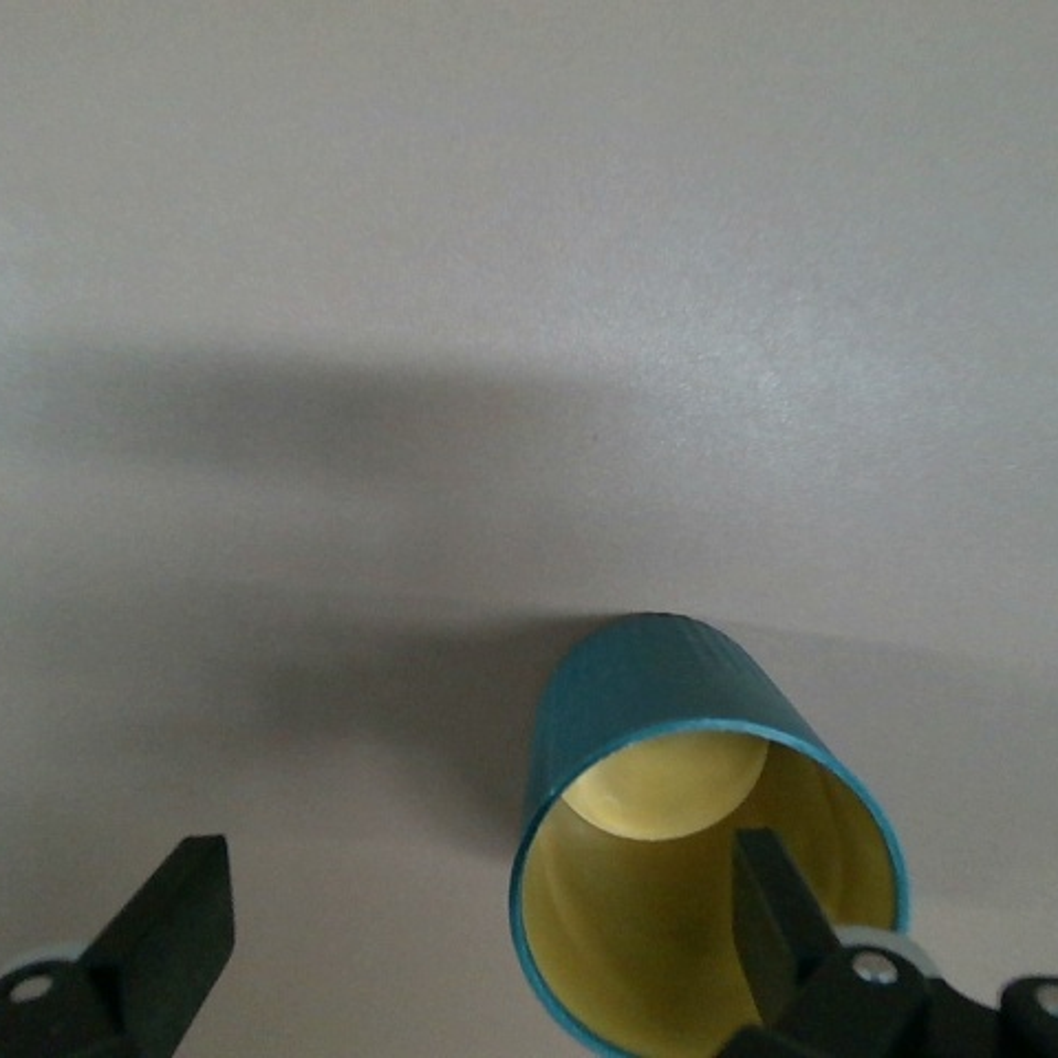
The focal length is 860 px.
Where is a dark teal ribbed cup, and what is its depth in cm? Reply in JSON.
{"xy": [655, 706], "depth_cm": 18.4}
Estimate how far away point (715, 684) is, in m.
0.196
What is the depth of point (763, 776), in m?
0.253
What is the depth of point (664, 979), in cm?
20.5
